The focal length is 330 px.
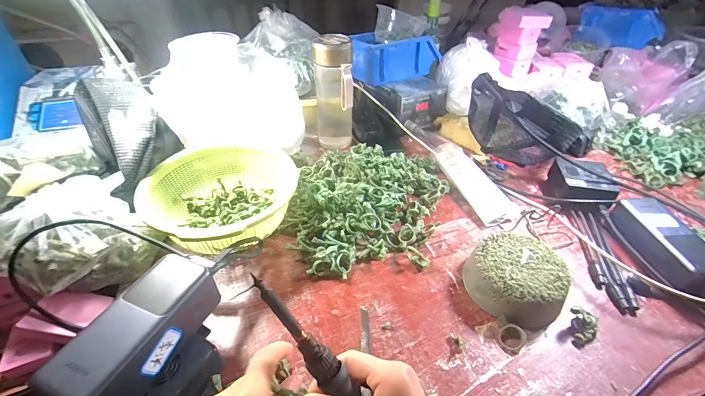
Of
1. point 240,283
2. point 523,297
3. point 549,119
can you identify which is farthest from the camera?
point 549,119

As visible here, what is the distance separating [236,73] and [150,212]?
300 millimetres

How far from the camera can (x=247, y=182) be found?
524 millimetres

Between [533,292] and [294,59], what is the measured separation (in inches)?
21.34

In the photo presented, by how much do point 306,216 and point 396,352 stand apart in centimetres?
21.9

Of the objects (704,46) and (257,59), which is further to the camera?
(704,46)

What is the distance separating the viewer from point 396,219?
48.9 cm

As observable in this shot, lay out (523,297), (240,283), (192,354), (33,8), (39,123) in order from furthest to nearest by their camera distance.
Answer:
(33,8)
(39,123)
(240,283)
(523,297)
(192,354)

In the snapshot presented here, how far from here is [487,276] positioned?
1.209 feet

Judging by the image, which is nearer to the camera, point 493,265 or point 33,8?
point 493,265

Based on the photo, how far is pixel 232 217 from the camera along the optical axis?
17.76 inches

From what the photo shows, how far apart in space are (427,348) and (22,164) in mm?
491

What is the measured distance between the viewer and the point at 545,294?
34.7 cm

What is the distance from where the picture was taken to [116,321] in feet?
0.861

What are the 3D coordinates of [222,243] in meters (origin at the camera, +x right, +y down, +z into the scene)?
(-0.156, 0.054, 0.394)

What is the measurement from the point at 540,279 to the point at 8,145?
617mm

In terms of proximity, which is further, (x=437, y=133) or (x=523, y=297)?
(x=437, y=133)

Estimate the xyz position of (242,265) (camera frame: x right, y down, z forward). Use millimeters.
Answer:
(-143, 89, 428)

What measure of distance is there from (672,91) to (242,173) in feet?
2.825

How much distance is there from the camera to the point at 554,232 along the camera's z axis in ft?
1.548

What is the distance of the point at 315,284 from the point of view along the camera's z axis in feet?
1.330

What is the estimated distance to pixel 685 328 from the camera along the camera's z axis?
0.365 metres

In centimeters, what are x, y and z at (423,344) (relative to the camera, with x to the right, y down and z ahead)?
(7.5, 15.6, 34.9)
